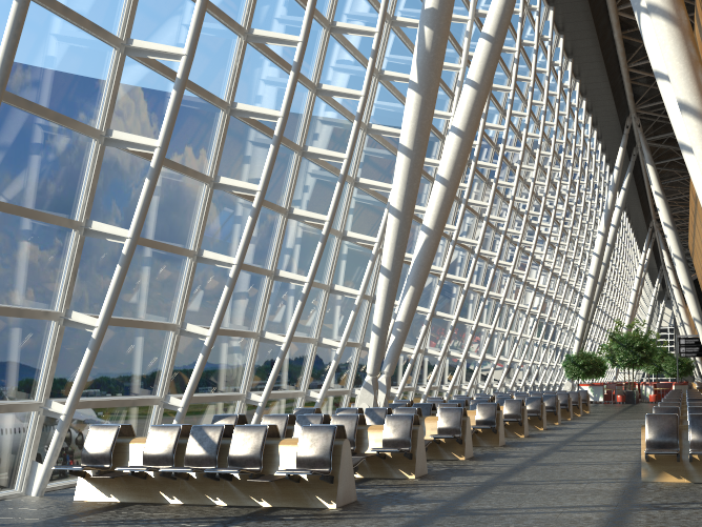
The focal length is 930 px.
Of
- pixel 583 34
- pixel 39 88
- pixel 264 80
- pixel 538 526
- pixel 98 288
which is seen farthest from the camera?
pixel 583 34

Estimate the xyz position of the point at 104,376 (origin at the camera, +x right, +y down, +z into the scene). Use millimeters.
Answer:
(-3293, 1515, 12542)

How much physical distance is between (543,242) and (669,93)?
75.7ft

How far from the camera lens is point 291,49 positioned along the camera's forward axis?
1566 cm

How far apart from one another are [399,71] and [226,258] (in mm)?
8317

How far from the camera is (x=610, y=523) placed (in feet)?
27.3

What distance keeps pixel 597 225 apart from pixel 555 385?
33.8 ft

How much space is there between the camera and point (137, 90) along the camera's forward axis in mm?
12056

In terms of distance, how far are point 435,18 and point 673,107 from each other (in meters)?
5.36

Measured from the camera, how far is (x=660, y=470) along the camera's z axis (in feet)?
38.2

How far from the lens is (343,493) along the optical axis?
9.89 meters

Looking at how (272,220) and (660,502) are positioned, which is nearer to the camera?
(660,502)

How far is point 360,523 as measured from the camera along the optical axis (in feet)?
28.3

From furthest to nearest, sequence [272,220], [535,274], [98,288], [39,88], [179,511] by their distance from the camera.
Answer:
[535,274] > [272,220] > [98,288] > [39,88] > [179,511]

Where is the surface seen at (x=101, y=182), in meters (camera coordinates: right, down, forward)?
(-3.07, -0.98, 11.74)

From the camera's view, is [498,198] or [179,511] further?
[498,198]

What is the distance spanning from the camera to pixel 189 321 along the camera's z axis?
1430 centimetres

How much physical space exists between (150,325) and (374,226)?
8596 mm

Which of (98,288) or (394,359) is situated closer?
(98,288)

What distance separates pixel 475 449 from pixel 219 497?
27.1 ft

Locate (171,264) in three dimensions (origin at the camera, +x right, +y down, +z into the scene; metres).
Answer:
(-2.57, 0.03, 13.55)

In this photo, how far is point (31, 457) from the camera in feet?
37.2

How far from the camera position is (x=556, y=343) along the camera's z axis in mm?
46388
